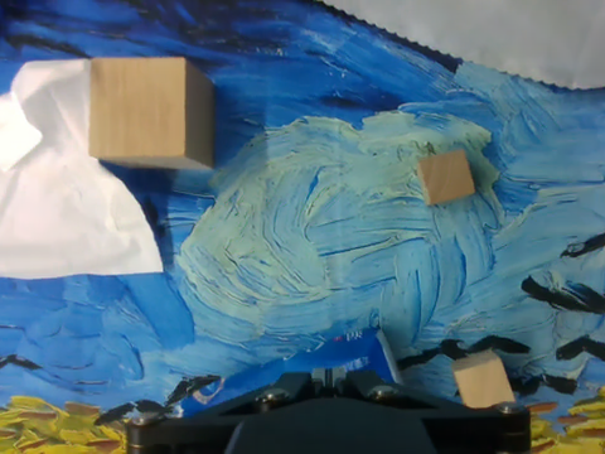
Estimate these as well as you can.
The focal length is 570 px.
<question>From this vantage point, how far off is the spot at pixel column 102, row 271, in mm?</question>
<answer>407 mm</answer>
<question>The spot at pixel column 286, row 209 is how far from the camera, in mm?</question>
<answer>394 mm</answer>
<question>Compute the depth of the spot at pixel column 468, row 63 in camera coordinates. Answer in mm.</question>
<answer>383 mm</answer>
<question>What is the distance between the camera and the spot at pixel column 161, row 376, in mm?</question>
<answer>402 mm</answer>
